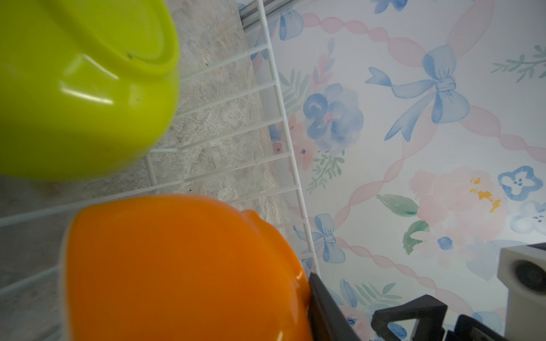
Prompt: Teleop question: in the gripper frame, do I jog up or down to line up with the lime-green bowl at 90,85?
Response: up

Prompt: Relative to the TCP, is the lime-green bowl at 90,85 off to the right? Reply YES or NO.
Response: NO.

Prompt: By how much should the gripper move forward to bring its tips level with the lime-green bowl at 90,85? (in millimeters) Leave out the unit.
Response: 13

